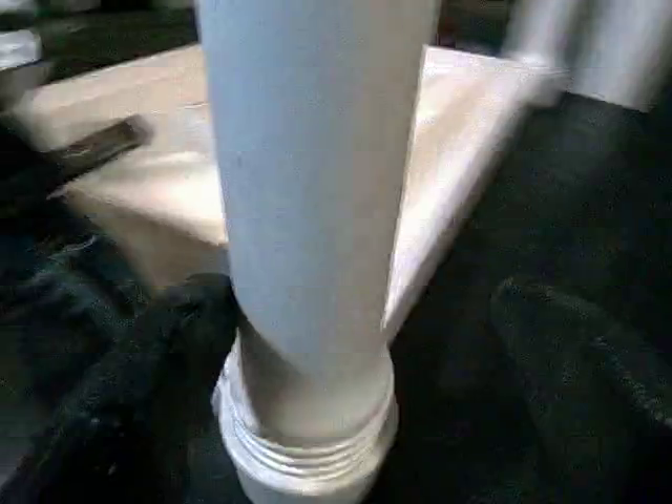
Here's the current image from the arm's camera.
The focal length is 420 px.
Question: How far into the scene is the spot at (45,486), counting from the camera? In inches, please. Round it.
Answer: 2 inches

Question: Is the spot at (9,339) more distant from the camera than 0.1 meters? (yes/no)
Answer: yes

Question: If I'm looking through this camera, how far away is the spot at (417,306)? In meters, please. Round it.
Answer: 0.25 meters

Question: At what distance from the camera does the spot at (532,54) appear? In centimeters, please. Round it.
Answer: 57 centimeters

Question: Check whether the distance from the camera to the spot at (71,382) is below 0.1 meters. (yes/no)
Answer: no

